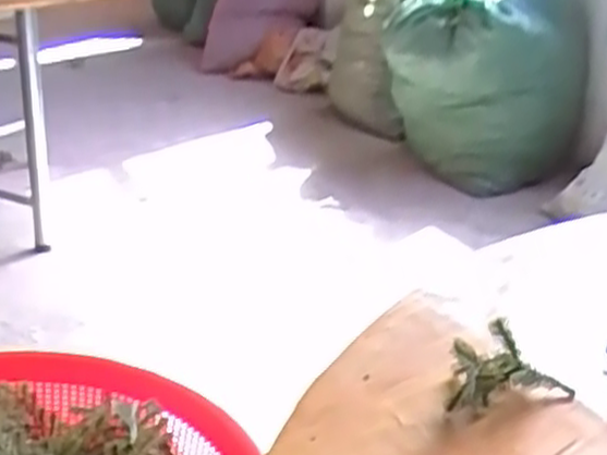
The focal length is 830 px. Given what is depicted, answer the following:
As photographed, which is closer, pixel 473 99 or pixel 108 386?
pixel 108 386

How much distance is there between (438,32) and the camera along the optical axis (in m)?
2.728

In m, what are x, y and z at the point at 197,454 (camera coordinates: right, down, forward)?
(-0.082, 0.177, 0.648)

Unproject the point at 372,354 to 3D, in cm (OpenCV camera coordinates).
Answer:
(4.1, 7.6, 49.8)

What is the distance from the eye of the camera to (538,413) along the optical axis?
1.500 feet

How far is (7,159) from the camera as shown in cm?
267.8

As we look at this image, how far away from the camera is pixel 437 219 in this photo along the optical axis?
8.137 ft

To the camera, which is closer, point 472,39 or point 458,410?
point 458,410

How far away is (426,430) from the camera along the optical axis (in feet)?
1.430

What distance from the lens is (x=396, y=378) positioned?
0.478 meters

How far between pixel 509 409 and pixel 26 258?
187.3cm

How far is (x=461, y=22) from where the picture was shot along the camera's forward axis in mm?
2663

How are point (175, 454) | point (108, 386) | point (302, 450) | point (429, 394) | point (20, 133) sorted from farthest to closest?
point (20, 133), point (108, 386), point (175, 454), point (429, 394), point (302, 450)

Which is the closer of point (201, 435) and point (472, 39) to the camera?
point (201, 435)

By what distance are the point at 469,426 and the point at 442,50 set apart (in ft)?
8.164

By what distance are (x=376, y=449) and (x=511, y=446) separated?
0.230 ft

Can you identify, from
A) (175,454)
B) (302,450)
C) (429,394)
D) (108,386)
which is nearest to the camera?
(302,450)

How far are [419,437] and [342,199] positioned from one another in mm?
2027

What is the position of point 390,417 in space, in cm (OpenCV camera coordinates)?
(4.6, 10.0, 44.0)

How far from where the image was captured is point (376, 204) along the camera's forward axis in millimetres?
2435

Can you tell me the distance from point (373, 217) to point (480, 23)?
75.2 centimetres

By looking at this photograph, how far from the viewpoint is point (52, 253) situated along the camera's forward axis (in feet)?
7.038
